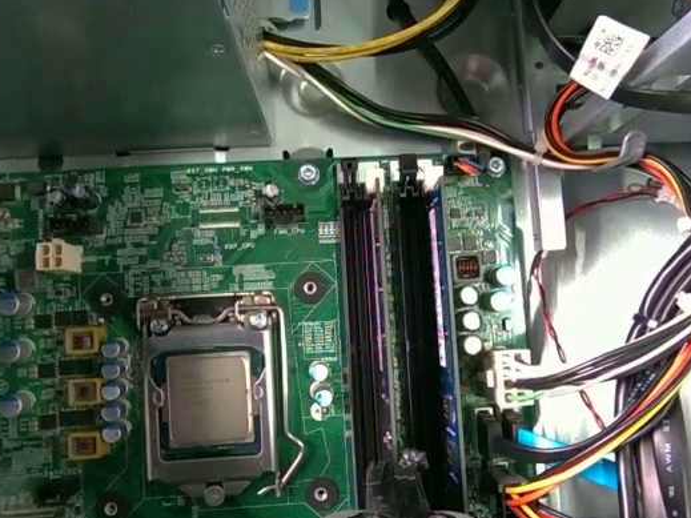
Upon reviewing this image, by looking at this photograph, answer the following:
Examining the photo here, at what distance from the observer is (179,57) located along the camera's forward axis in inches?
5.62

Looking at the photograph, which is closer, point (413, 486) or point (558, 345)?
point (413, 486)

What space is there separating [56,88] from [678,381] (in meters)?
0.20

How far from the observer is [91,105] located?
169 mm

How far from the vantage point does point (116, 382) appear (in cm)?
18.8

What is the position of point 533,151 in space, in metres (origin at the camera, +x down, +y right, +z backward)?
(-0.040, 0.069, -0.194)

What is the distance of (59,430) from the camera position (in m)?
0.19

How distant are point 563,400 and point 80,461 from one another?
0.18m

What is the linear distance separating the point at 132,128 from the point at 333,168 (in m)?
0.07

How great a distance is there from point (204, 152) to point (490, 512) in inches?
6.72

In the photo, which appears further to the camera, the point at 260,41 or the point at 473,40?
the point at 473,40

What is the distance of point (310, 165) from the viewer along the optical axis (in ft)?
0.67

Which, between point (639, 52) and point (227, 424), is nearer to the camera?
point (639, 52)

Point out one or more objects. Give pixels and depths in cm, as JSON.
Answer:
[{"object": "CPU socket", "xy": [209, 397], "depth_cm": 18.7}]

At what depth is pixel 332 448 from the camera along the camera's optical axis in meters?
0.19

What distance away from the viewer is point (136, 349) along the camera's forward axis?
19.3cm

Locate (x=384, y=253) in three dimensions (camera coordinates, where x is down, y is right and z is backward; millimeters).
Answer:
(-2, 14, -196)

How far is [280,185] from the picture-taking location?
20.3 centimetres
